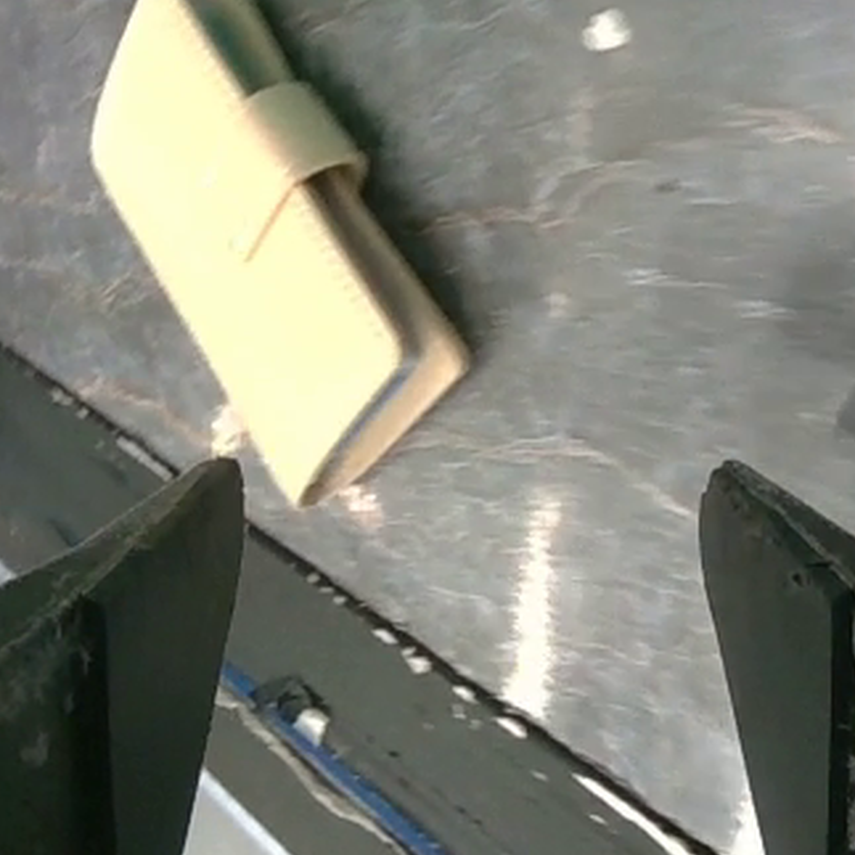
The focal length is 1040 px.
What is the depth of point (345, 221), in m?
0.207
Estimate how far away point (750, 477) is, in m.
0.136
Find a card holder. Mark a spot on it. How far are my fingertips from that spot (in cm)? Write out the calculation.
Where the fingertips would meet: pixel (467, 484), depth ~ 14.9 cm
Card holder: pixel (231, 173), depth ~ 21.2 cm
Forward = object depth - fingertip depth = 21.2 - 14.9 = 6.3 cm
Right of the fingertips ~ -4.9 cm
Down from the fingertips ~ -5.6 cm
Distance = sqrt(forward**2 + right**2 + down**2) = sqrt(6.3**2 + (-4.9)**2 + (-5.6)**2) = 9.7 cm
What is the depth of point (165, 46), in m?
0.221
